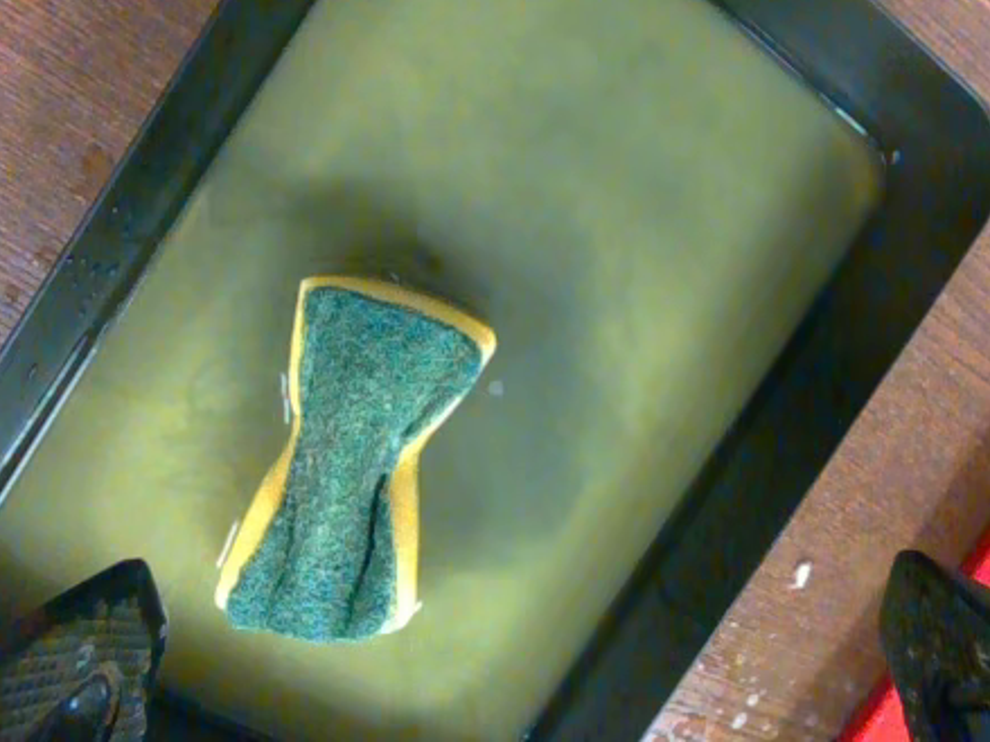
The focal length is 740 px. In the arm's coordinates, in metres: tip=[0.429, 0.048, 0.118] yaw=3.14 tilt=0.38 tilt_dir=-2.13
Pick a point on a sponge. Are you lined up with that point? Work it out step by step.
Sponge: pixel (393, 350)
Where the gripper would land: (444, 418)
Offset right in the picture ≈ -0.012 m
Offset up in the picture ≈ 0.019 m
Picture right, in the arm's axes = (cos(yaw), sin(yaw)) = (cos(3.14), sin(3.14)) = (-1.000, 0.002)
Picture up, in the arm's axes = (-sin(yaw), cos(yaw)) = (-0.002, -1.000)
Move = offset right · picture right + offset up · picture up = -0.012 · (-1.000, 0.002) + 0.019 · (-0.002, -1.000) = (0.012, -0.019) m
New position = tip + move = (0.429, 0.048) + (0.012, -0.019) = (0.441, 0.029) m
Length of the move = √(0.012² + (-0.019)²) = 0.022 m
Lined up (within 0.02 m)? 0.022 ≥ 0.02, so no
